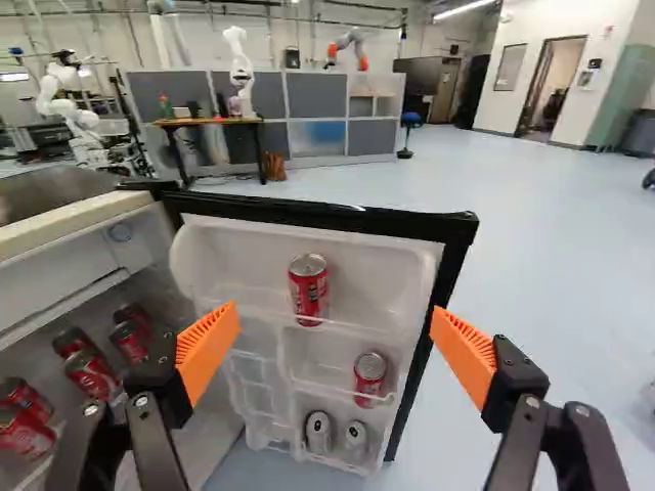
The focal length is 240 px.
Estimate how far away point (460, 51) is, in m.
7.567
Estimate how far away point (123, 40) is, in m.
5.289
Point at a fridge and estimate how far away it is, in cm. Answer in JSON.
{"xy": [82, 220], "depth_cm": 31.7}
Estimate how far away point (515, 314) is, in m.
1.290
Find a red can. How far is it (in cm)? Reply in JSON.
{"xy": [308, 288], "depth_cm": 33.8}
